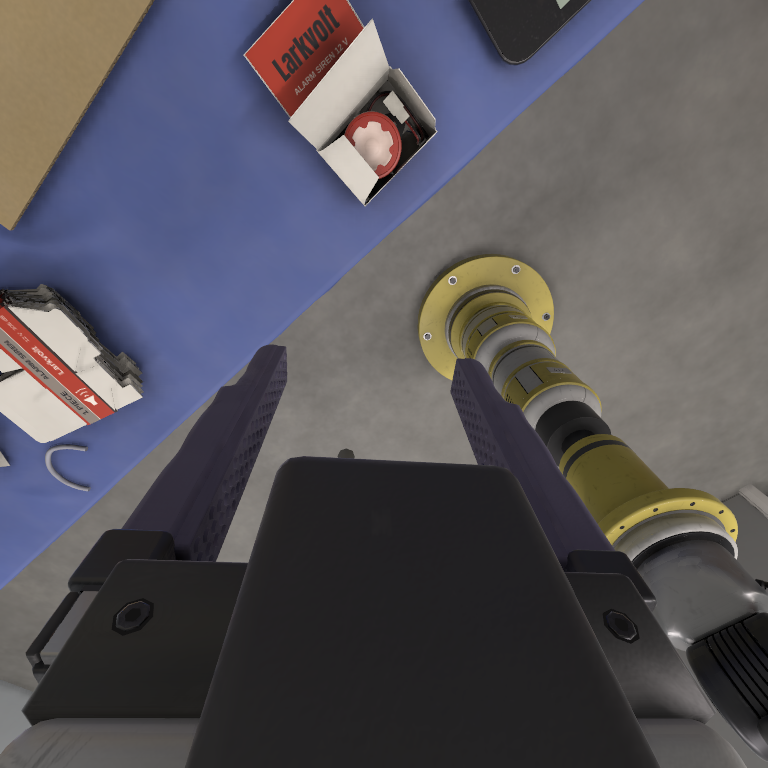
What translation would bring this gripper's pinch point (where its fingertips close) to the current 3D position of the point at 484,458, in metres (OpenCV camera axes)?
(0.037, 0.029, -0.046)

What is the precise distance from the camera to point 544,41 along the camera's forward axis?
0.34 m

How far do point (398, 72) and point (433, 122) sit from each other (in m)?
0.04

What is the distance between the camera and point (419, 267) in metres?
1.18

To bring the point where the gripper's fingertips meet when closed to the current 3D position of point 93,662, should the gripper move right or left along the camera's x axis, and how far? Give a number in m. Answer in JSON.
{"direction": "left", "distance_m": 0.029}

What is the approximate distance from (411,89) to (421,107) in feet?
0.06

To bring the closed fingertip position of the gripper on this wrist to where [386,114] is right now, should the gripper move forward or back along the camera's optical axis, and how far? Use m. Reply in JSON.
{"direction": "forward", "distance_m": 0.199}

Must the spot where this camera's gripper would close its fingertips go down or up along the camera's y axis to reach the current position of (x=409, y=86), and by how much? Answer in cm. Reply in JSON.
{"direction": "up", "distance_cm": 22.9}

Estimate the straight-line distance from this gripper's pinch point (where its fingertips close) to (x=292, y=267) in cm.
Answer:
30.9

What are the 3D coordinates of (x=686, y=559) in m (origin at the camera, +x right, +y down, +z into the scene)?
(0.323, 0.187, 0.419)

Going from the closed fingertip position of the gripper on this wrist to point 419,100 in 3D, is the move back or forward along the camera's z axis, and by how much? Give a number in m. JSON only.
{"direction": "forward", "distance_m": 0.146}

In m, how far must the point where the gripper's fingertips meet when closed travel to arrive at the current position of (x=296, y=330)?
1.13

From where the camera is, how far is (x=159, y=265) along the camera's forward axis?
430 millimetres

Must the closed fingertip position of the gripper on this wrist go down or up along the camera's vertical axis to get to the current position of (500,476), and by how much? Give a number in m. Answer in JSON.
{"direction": "down", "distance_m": 0.018}

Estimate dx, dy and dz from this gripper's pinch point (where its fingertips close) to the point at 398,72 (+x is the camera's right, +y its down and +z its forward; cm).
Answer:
(1.7, -23.8, 14.0)

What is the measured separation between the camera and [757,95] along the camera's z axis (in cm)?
100.3

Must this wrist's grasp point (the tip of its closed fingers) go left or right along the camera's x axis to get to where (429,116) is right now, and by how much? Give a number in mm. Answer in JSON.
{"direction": "right", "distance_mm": 43}

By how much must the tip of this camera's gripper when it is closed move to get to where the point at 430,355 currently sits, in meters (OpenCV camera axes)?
(0.155, -0.085, 1.092)

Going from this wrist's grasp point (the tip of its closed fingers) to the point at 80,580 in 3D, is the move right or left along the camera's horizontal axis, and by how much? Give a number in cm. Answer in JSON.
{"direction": "left", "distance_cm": 4.3}
